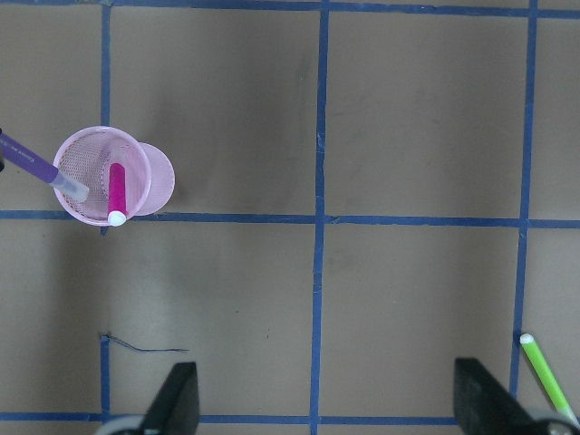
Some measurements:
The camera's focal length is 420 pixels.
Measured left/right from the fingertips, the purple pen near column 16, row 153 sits 219 mm to the left.
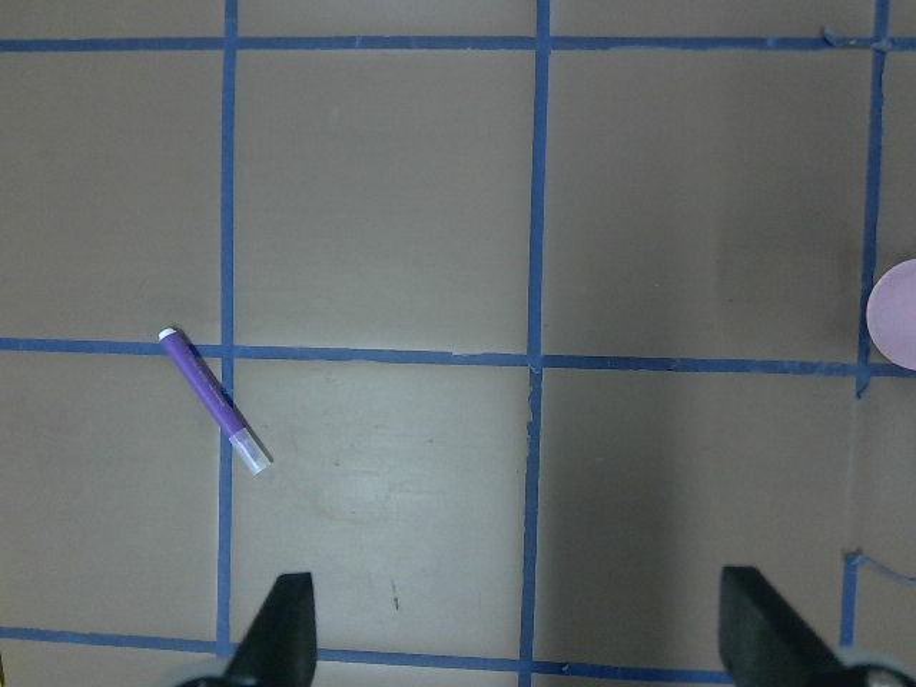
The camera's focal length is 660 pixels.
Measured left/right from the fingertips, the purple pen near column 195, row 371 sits 224 mm to the left.
